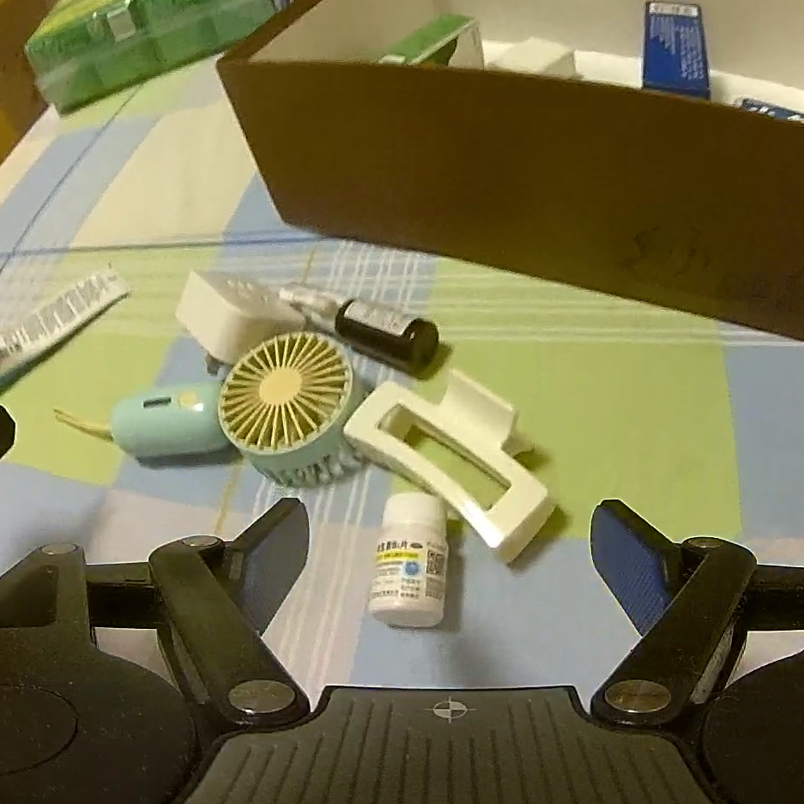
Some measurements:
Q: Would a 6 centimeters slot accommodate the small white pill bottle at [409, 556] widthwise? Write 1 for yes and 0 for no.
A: 1
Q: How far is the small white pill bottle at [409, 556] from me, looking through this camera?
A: Roughly 8.8 inches.
